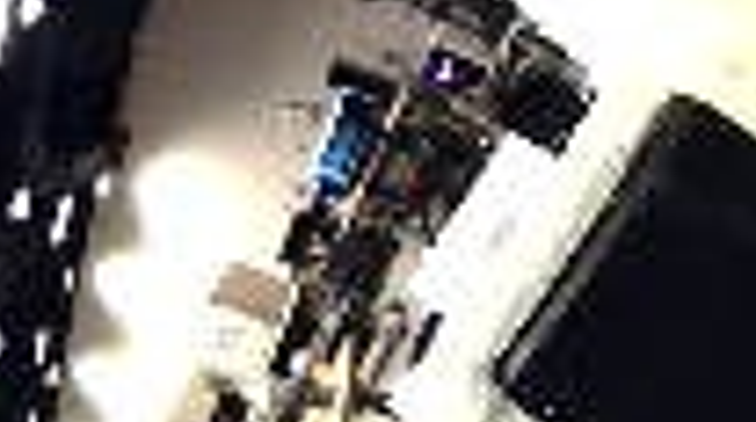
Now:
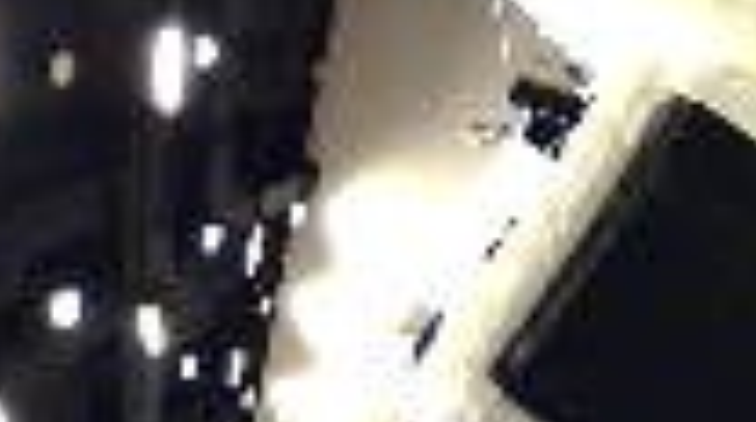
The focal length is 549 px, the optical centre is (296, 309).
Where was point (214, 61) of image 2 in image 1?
[37, 19]
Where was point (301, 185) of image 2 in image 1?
[106, 154]
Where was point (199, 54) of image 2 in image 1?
[23, 10]
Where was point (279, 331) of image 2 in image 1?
[84, 305]
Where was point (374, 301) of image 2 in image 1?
[184, 275]
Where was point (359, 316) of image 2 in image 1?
[169, 289]
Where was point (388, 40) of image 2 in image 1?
[211, 13]
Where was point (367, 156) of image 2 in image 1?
[181, 126]
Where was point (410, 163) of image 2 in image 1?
[224, 137]
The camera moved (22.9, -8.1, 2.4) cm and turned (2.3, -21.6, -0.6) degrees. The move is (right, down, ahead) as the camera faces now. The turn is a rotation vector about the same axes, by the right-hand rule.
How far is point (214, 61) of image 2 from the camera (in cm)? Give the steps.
Match in image 1: (37, 19)
Lens distortion: too large to triangulate
Depth by eye ~ 477.5 cm
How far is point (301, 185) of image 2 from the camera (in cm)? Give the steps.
Match in image 1: (106, 154)
Lens distortion: too large to triangulate
Depth by eye ~ 653.8 cm
